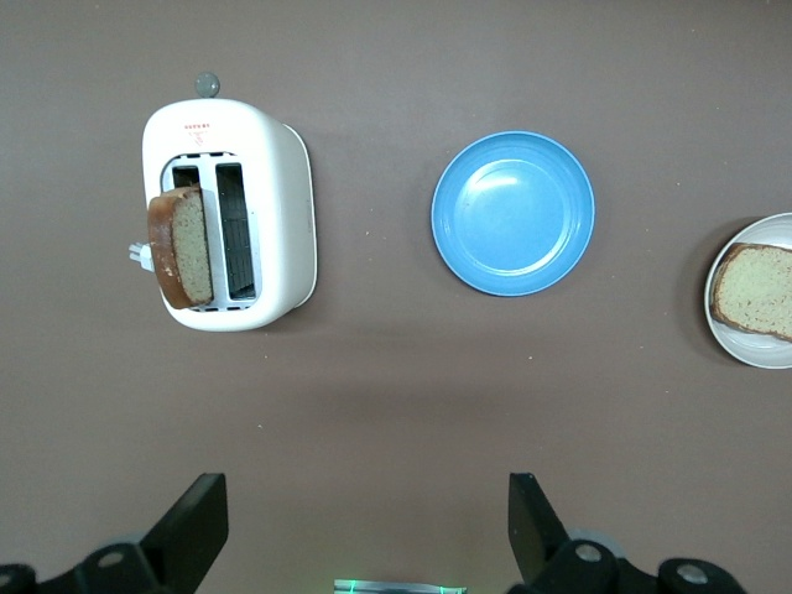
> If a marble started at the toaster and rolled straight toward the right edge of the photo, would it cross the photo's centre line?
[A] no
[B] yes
B
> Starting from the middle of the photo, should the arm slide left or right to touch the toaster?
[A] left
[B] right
A
